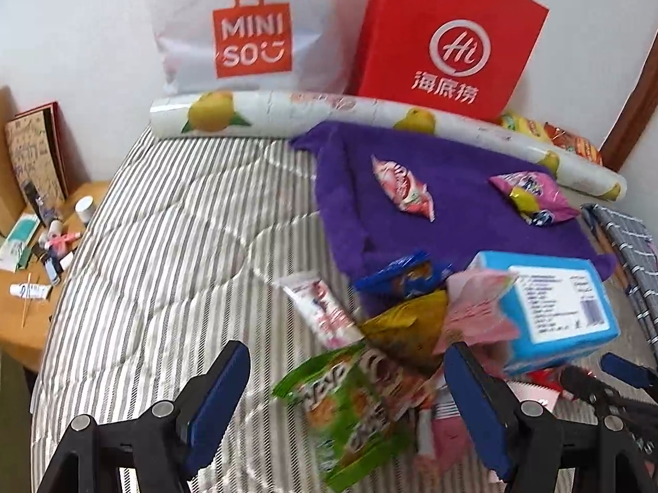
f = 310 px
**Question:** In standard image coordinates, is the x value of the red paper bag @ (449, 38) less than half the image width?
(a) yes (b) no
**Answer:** b

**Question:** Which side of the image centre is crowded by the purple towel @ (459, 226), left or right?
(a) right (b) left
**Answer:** a

